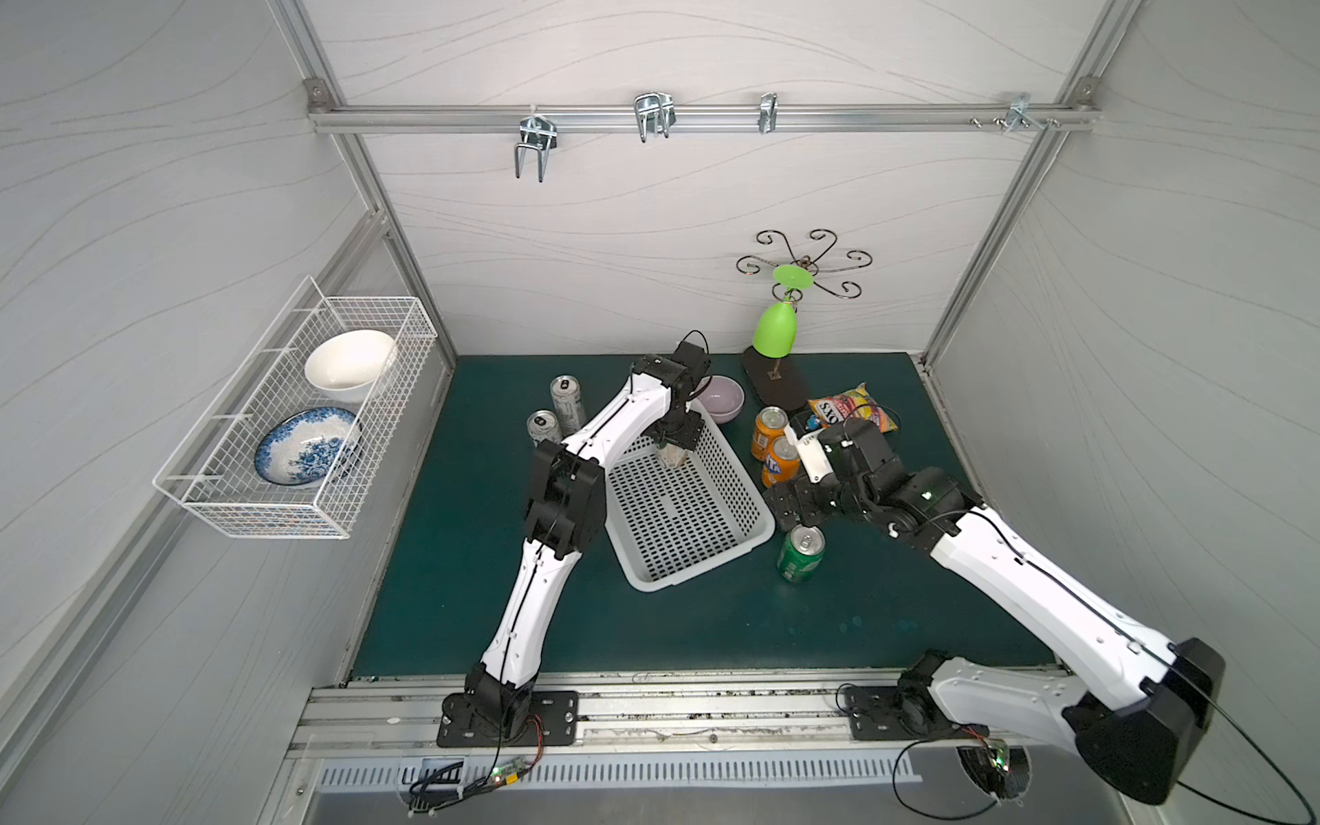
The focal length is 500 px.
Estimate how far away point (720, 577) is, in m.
0.797
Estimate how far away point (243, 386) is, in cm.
64.5
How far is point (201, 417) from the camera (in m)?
0.561
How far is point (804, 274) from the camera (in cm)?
94.5
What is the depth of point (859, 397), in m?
1.133
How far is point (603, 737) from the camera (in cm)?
74.0
